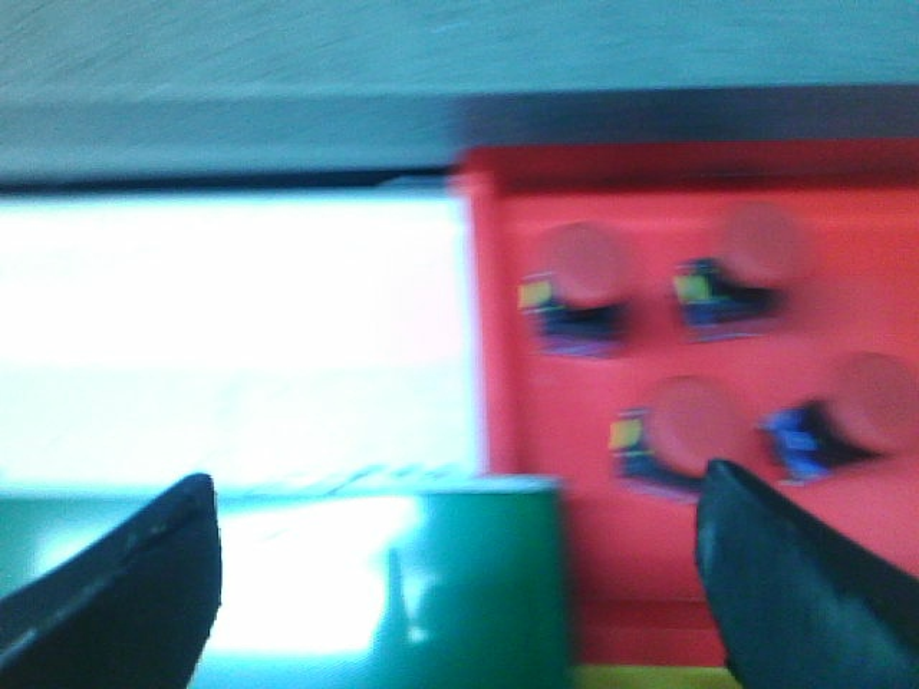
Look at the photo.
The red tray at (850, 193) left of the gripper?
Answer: No
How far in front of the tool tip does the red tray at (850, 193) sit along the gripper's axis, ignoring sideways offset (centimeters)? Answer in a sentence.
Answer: Counting only the direction the gripper points, the red tray at (850, 193) is ahead of the jaw tips by 28.2 centimeters.
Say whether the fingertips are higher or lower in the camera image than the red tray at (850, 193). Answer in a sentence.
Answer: The fingertips are lower in the camera image.
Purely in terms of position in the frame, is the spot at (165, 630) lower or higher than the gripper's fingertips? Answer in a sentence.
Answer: The spot at (165, 630) is lower in the frame.
